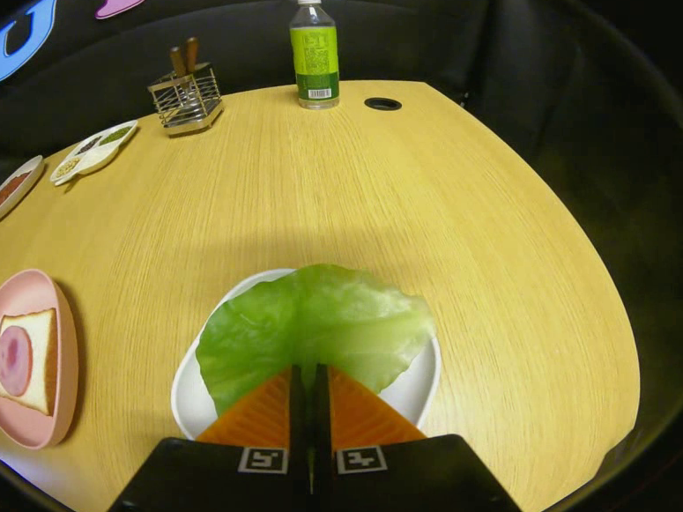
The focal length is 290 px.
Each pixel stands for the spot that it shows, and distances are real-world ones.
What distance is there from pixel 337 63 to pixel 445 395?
443 millimetres

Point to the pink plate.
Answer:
(59,308)

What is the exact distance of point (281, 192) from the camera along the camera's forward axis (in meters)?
0.255

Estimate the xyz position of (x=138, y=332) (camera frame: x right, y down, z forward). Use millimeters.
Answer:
(-150, 66, 170)

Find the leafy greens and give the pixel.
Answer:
(315, 327)

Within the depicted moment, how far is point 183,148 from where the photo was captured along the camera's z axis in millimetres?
317

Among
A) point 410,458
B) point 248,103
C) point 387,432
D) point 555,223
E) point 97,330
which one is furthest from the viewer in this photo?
point 248,103

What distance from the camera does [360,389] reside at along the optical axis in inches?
4.64

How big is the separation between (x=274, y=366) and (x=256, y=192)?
183 mm

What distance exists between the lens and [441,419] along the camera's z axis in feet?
0.463

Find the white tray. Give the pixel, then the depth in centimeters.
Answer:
(415,389), 14.8 centimeters

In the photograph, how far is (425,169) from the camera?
275mm

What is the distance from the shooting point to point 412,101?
38.3 centimetres

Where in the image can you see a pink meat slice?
[12,359]

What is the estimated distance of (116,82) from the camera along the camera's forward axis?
13.75 inches

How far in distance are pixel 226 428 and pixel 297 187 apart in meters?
0.231

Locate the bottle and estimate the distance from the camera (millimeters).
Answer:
(315,49), 278 millimeters

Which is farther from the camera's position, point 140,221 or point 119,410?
point 140,221

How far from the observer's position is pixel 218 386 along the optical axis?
13.1 cm

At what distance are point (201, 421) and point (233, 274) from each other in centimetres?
12.2

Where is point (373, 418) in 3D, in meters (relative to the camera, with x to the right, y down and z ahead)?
(0.014, 0.070, 0.094)
